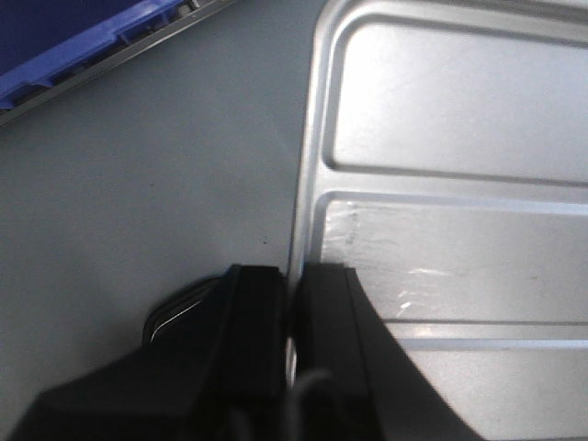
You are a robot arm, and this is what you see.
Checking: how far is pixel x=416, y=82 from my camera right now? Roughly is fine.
Maybe 12 centimeters.

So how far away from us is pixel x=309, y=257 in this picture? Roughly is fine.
I'd say 12 centimeters.

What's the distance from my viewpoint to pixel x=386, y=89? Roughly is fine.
About 12 centimeters from the camera.

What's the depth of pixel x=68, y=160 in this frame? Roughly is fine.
Somewhere near 92 centimeters.

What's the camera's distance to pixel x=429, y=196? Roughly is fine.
Depth: 13 centimeters.

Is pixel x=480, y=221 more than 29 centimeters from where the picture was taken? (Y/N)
N

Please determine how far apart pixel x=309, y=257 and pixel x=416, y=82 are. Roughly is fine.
Best guess: 5 centimeters.

